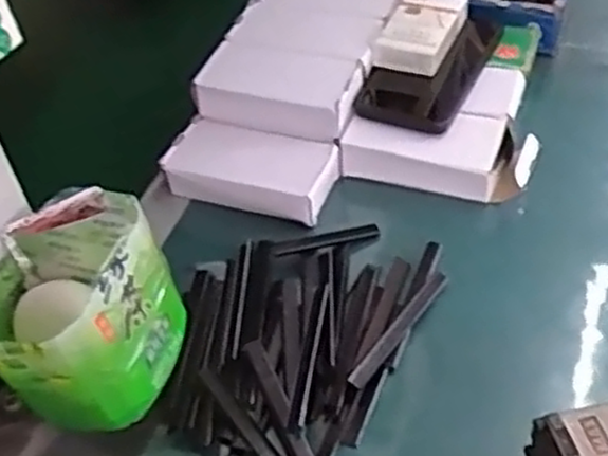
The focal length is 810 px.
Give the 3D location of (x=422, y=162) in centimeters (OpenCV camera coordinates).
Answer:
(9.3, -5.2, 63.7)

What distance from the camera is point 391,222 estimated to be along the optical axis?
62.2 cm

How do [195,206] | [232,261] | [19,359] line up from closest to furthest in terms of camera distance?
[19,359] < [232,261] < [195,206]

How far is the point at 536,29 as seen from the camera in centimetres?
72.2

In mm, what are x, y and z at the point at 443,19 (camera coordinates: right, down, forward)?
(121, -181, 702)

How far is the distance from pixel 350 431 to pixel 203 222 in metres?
0.229

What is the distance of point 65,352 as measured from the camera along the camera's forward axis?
1.359ft

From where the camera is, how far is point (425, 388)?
51.0 cm

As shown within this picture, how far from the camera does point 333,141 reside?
0.647 meters

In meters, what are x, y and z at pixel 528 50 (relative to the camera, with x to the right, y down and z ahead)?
(0.198, -0.157, 0.712)

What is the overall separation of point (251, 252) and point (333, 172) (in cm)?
10.2

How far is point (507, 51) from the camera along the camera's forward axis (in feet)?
2.315

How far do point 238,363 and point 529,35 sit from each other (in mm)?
410

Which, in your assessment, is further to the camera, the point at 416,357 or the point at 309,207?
the point at 309,207

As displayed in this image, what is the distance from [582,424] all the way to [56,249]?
301mm

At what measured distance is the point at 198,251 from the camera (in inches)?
24.26

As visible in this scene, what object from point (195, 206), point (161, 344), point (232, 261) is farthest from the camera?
point (195, 206)

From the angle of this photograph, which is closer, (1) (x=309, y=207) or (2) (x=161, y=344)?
(2) (x=161, y=344)

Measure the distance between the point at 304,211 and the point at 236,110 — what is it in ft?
0.357

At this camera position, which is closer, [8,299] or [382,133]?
[8,299]

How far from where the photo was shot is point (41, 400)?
0.448 meters

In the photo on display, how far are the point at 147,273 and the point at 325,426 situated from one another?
144 mm

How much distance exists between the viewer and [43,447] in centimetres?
52.6
